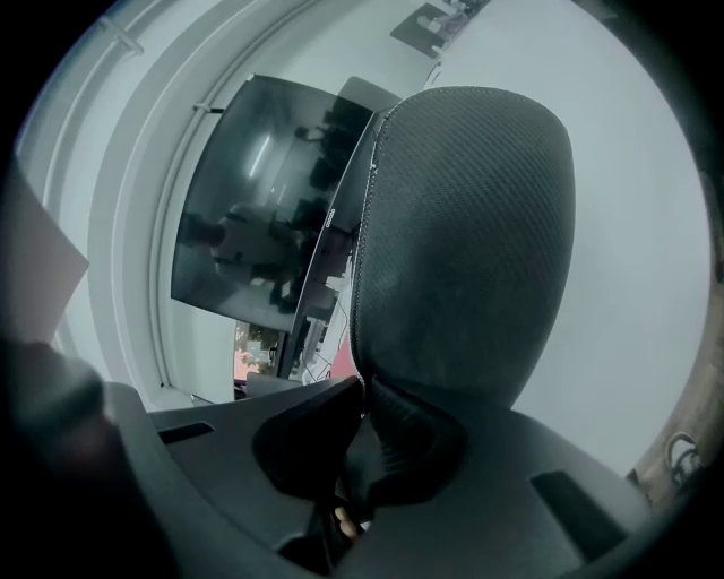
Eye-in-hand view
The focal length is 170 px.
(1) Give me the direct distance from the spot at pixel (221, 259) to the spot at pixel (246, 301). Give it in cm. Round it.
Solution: 12 cm
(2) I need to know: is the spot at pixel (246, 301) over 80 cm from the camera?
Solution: nope
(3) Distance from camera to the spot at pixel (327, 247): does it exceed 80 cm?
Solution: nope
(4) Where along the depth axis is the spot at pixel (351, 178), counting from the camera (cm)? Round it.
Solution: 37 cm
